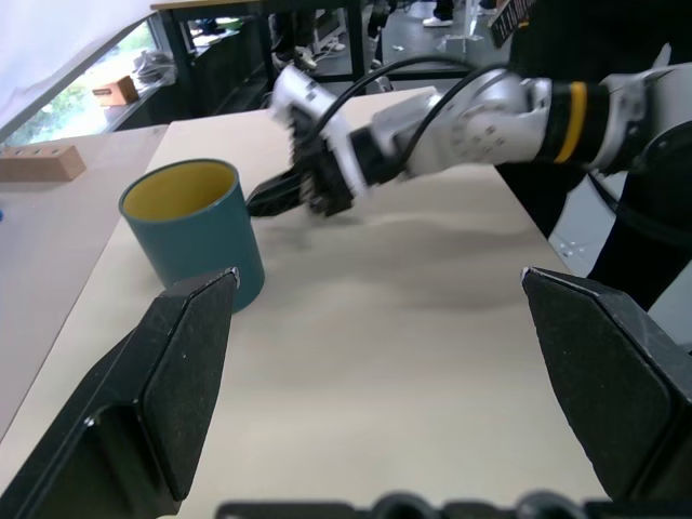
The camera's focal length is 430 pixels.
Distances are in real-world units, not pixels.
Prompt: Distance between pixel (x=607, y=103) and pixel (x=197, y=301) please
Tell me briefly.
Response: About 33.0 cm apart.

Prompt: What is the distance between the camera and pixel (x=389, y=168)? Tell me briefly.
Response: Maybe 34.0 cm.

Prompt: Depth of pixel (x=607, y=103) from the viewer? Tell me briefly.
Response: It's roughly 29.9 cm from the lens.

